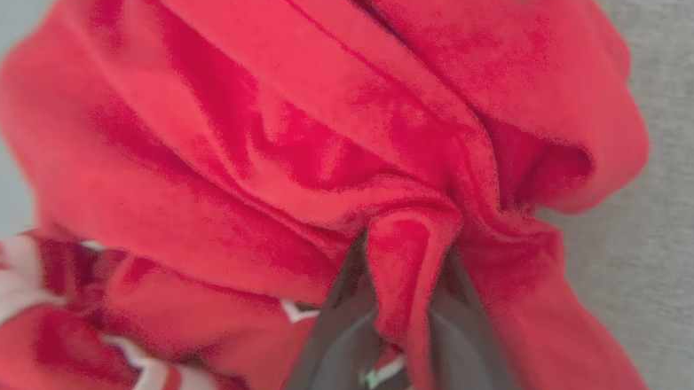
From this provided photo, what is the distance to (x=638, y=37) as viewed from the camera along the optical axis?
0.10 m

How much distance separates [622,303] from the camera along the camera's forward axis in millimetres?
105

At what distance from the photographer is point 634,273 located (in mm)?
103

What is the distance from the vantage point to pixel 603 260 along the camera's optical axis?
10.6 centimetres

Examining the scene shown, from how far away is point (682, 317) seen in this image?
0.326 ft

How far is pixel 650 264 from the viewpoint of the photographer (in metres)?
0.10

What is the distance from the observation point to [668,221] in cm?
10.0

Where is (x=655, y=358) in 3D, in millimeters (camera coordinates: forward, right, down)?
(103, 82, 44)

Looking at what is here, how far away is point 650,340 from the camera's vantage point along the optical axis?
103mm

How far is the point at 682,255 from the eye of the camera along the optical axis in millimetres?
99
